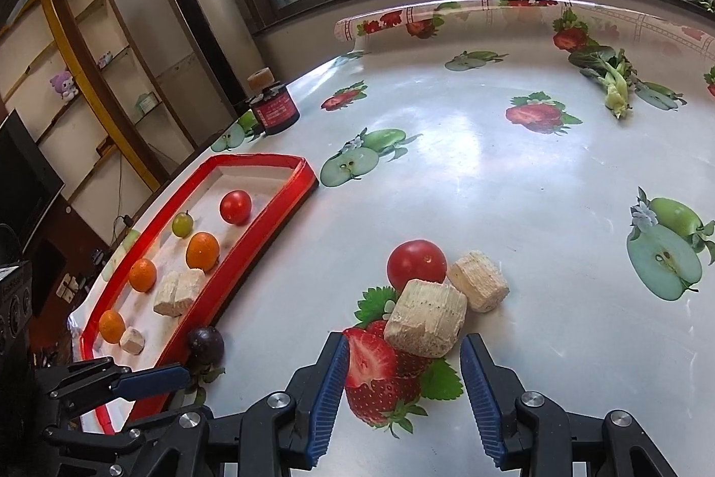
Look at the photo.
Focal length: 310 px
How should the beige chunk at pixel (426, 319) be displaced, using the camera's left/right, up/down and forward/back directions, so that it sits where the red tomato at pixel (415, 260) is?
4 mm to the left / 26 mm up / 21 mm forward
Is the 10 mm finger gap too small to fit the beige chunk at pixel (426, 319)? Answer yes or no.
yes
